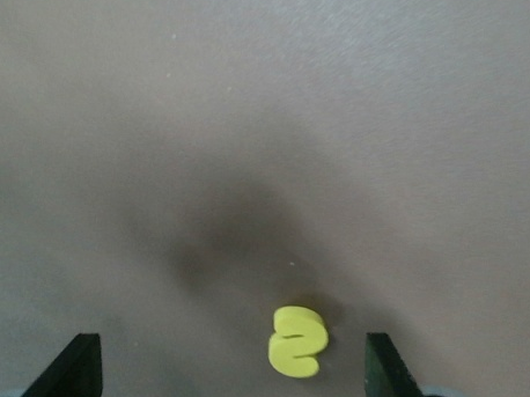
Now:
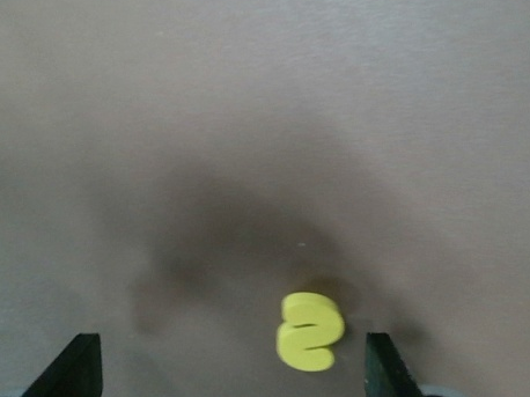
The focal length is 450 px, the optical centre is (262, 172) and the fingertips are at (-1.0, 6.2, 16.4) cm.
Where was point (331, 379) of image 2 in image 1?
[316, 384]
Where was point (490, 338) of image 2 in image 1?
[464, 341]
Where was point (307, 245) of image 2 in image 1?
[296, 263]
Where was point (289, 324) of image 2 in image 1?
[279, 334]
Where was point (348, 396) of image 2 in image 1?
out of view
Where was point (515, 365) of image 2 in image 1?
[487, 365]
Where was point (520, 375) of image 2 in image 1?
[492, 374]
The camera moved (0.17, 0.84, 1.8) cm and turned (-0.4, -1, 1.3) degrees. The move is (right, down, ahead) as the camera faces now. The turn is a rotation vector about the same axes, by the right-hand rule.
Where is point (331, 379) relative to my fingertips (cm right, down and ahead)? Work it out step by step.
Match in image 1: (316, 384)
Lens distortion: small
With the camera's turn undone = (316, 384) rotated by (0.4, 1, -1.3) degrees = (329, 379)
Shift in x = 329 − 331 = -2 px, too small to triangulate
Estimated depth ≈ 15.5 cm
Right of the camera = (x − centre x) × depth / focal length = (331 − 262) × 15.5 / 450 = 2.4 cm
Down from the camera = (y − centre y) × depth / focal length = (379 − 172) × 15.5 / 450 = 7.1 cm
From the fingertips = (right, down, depth) − fingertips = (2.4, 7.1, 15.5) − (-1.0, 6.2, 16.4) = (3.4, 0.9, -0.9) cm
If I closed now, would that point be between the fingertips? maybe
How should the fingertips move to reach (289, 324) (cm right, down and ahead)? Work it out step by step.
Match in image 1: (279, 334)
Lens distortion: small
With the camera's turn undone = (279, 334) rotated by (0.4, 1, -1.3) degrees = (290, 330)
Shift in y = 330 − 324 = 6 px, too small to triangulate
Estimated depth ≈ 14.4 cm
Right of the camera = (x − centre x) × depth / focal length = (289 − 262) × 14.4 / 450 = 0.9 cm
Down from the camera = (y − centre y) × depth / focal length = (324 − 172) × 14.4 / 450 = 4.9 cm
From the fingertips = (right, down, depth) − fingertips = (0.9, 4.9, 14.4) − (-1.0, 6.2, 16.4) = (1.9, -1.3, -2.0) cm
If I closed now, would that point be between the fingertips? maybe
